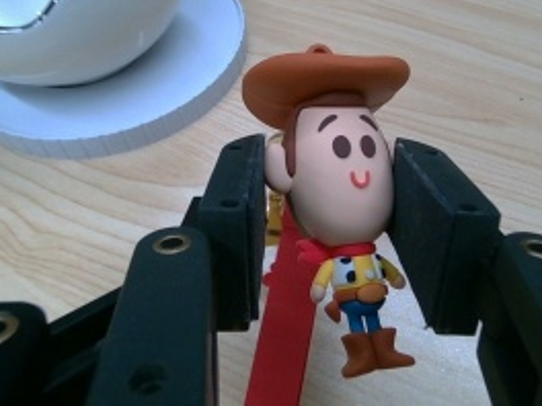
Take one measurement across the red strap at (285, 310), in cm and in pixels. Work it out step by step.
Real size ≈ 1.8 cm
Endpoints: (266, 307), (315, 315)
Size in the image = sqrt((315 - 266)^2 + (315 - 307)^2) = 50 px
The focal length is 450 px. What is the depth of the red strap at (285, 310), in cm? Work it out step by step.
Distance = focal length * real size / size in the image = 450 * 1.8 / 50 = 16.2 cm
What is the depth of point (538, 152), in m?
0.227
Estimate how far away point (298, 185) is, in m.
0.092
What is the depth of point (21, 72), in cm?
19.8
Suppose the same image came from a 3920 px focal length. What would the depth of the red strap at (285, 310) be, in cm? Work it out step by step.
Distance = focal length * real size / size in the image = 3920 * 1.8 / 50 = 141.1 cm
